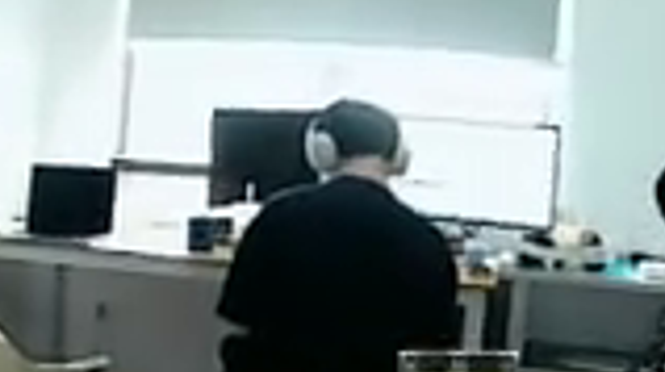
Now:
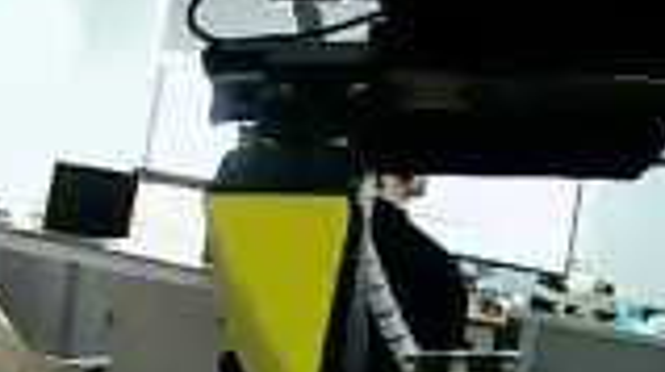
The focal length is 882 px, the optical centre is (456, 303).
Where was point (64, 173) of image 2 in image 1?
[42, 175]
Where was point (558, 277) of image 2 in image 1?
[544, 232]
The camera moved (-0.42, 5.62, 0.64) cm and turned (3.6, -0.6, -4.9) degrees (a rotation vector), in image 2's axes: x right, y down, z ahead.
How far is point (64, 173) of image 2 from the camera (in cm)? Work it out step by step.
Match in image 1: (42, 175)
Lens distortion: too large to triangulate
Depth ~ 263.2 cm
